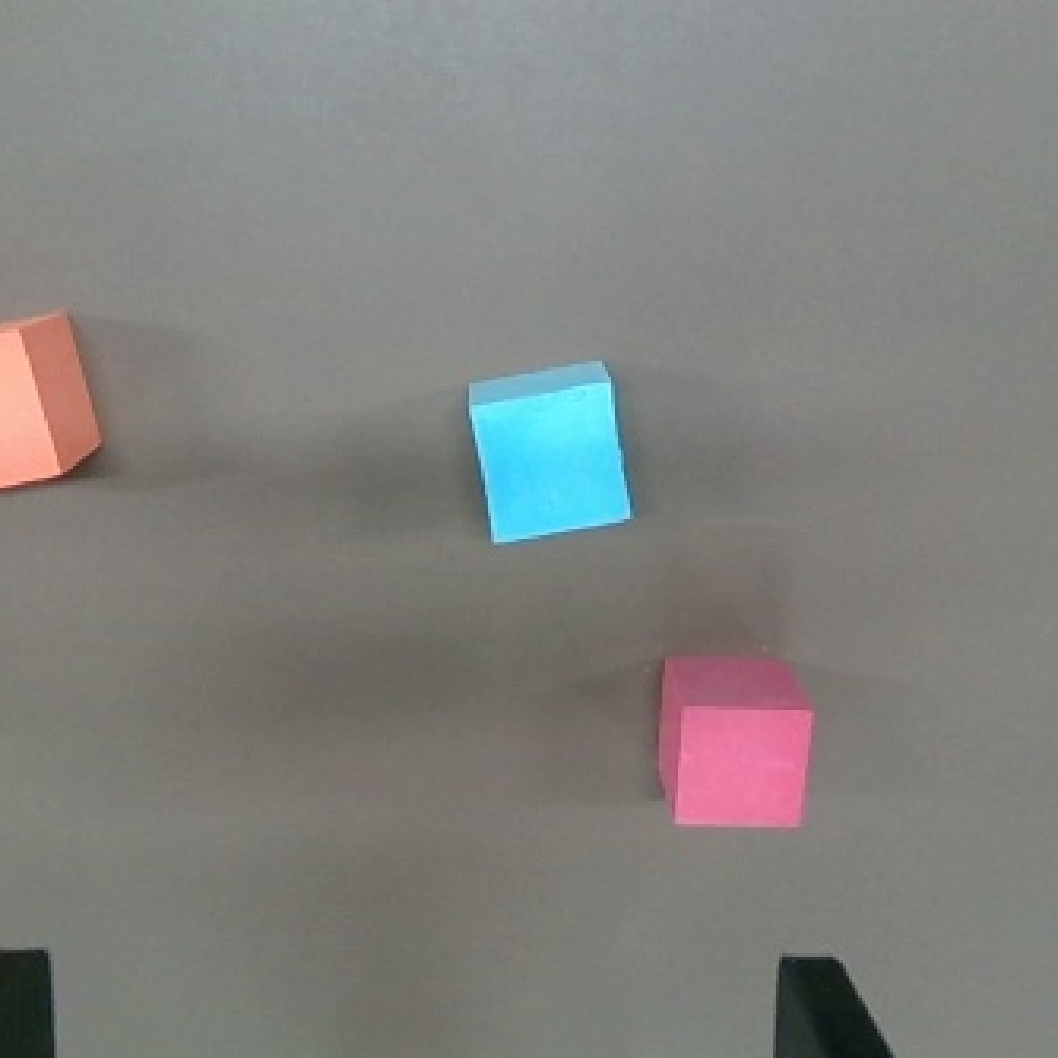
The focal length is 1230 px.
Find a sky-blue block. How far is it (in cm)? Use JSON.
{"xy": [546, 435], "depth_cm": 50.2}
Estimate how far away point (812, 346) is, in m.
0.557
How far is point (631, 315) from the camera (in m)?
0.552
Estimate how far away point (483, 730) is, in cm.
61.0
